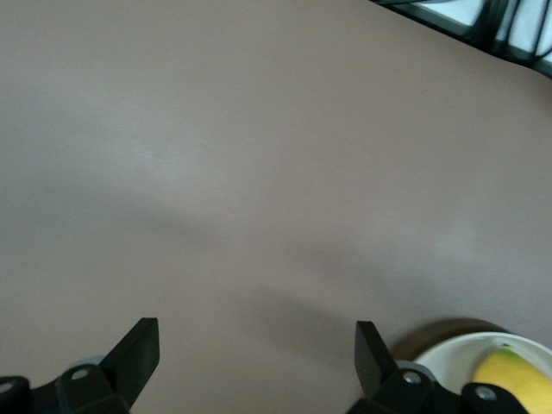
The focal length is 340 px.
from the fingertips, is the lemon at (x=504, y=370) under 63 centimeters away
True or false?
true
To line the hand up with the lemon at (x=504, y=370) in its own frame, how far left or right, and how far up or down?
right 21.9 centimeters, down 9.8 centimeters
